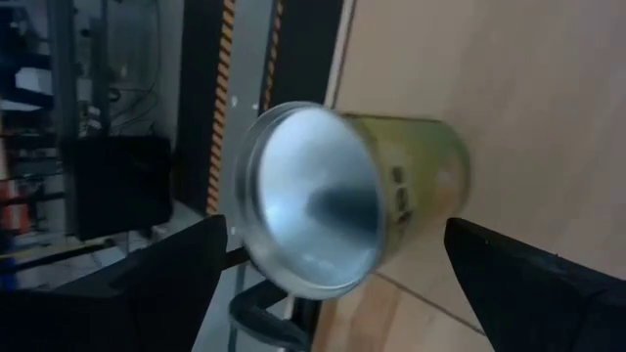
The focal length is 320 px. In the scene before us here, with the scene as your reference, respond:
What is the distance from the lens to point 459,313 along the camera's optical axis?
17.3cm

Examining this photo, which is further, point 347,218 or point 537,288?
point 347,218

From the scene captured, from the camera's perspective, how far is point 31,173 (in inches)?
69.44

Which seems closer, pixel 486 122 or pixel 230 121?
pixel 486 122

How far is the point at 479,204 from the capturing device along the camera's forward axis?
15.9 cm

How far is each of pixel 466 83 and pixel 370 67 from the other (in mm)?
57

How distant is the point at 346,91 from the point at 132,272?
0.168 metres

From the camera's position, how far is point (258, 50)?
4.852ft

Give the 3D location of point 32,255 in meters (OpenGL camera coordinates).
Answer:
(-1.853, -0.501, -2.053)

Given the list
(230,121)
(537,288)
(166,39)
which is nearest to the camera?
(537,288)

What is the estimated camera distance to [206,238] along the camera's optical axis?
87 millimetres

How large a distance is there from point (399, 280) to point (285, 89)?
1306mm

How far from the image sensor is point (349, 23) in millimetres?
196

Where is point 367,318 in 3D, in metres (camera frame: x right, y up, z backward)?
(0.044, -0.116, -0.264)

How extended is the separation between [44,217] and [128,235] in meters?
1.121

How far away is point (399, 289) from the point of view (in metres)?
0.207

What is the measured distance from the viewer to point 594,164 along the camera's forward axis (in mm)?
130
